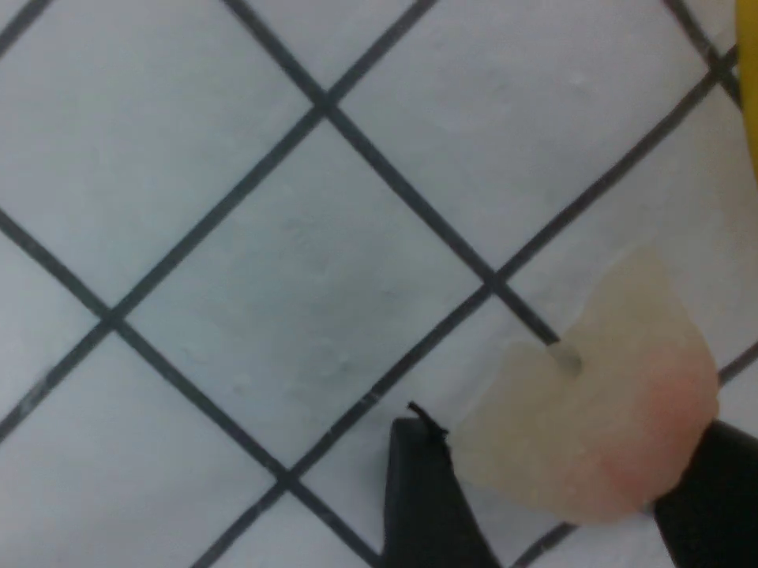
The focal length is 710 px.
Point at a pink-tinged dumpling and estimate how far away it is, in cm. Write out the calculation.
Pixel: (587, 442)
Edge pixels: (499, 492), (699, 331)
Span in pixels = √((699 - 499)² + (492 - 331)²) = 257 px
Physical span ≈ 4.4 cm
Distance = focal length × physical span / span in pixels = 710 × 4.4 / 257 = 12.2 cm
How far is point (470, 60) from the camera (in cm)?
11.8
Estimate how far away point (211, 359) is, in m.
0.12
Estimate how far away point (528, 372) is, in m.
0.12
